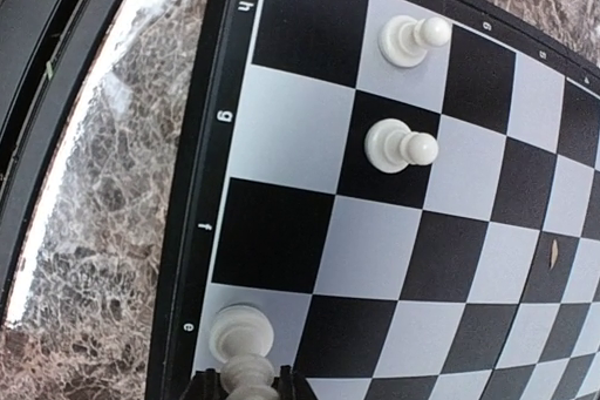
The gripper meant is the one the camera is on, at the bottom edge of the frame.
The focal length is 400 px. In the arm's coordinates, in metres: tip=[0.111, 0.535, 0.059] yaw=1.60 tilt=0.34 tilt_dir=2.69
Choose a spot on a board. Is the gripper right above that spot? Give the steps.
Board: pixel (449, 297)
Spot straight below the gripper: (248, 389)
Offset right in the picture ≈ 0.077 m
Offset up in the picture ≈ 0.006 m
Picture right, in the arm's axes = (cos(yaw), sin(yaw)) = (cos(1.60), sin(1.60)) = (-0.029, 1.000)
Picture up, in the arm's axes = (-sin(yaw), cos(yaw)) = (-1.000, -0.029)
Move = offset right × picture right + offset up × picture up = 0.077 × (-0.029, 1.000) + 0.006 × (-1.000, -0.029) = (-0.008, 0.077) m
Target = tip + move = (0.111, 0.535) + (-0.008, 0.077) = (0.103, 0.612) m
Distance to move = √((-0.008)² + 0.077²) = 0.077 m
Lined up (within 0.02 m)? 0.077 ≥ 0.02, so no
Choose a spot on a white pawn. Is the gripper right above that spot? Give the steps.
White pawn: pixel (394, 147)
Spot straight below the gripper: (248, 389)
Offset right in the picture ≈ 0.044 m
Offset up in the picture ≈ 0.060 m
Picture right, in the arm's axes = (cos(yaw), sin(yaw)) = (cos(1.60), sin(1.60)) = (-0.029, 1.000)
Picture up, in the arm's axes = (-sin(yaw), cos(yaw)) = (-1.000, -0.029)
Move = offset right × picture right + offset up × picture up = 0.044 × (-0.029, 1.000) + 0.060 × (-1.000, -0.029) = (-0.061, 0.042) m
Target = tip + move = (0.111, 0.535) + (-0.061, 0.042) = (0.050, 0.577) m
Distance to move = √((-0.061)² + 0.042²) = 0.074 m
Lined up (within 0.02 m)? 0.074 ≥ 0.02, so no
